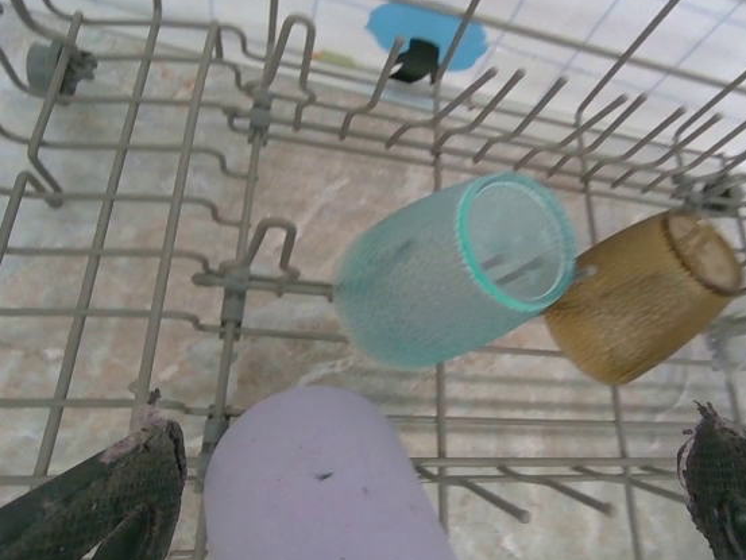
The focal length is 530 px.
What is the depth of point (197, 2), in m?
0.362
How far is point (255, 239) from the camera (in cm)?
20.5
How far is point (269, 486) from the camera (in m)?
0.164
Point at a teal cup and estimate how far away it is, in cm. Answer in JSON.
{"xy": [453, 270], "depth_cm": 18.7}
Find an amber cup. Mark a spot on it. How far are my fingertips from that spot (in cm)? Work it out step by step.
Where the fingertips would meet: pixel (437, 447), depth ≈ 9.6 cm
Amber cup: pixel (641, 296), depth ≈ 24.6 cm
Ahead = object depth − fingertip depth = 24.6 − 9.6 = 15.0 cm
Right of the fingertips ≈ 9.7 cm
Down from the fingertips ≈ -1.9 cm
Total distance = √(ahead² + right² + down²) = √(15.0² + 9.7² + (-1.9)²) = 18.0 cm
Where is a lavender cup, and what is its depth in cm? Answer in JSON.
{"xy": [317, 493], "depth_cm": 15.3}
